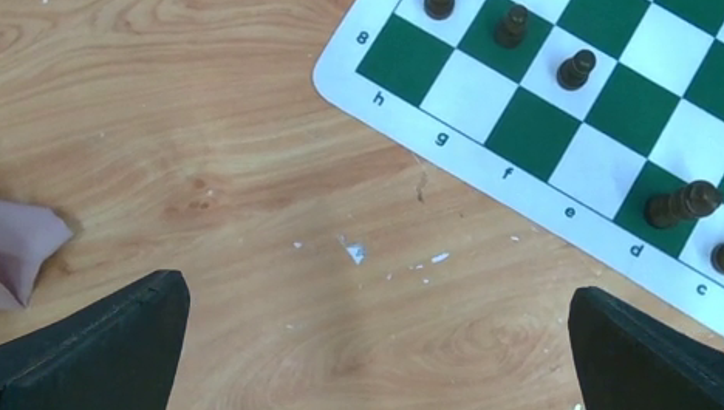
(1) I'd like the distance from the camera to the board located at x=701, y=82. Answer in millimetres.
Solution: 337 mm
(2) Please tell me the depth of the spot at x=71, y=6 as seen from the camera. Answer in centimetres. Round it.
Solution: 35 cm
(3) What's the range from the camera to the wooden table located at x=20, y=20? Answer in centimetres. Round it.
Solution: 35 cm
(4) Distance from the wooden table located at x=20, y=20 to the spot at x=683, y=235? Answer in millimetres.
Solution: 356 mm
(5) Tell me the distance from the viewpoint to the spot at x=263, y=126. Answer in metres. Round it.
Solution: 0.34 m
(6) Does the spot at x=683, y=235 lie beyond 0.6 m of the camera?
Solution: no
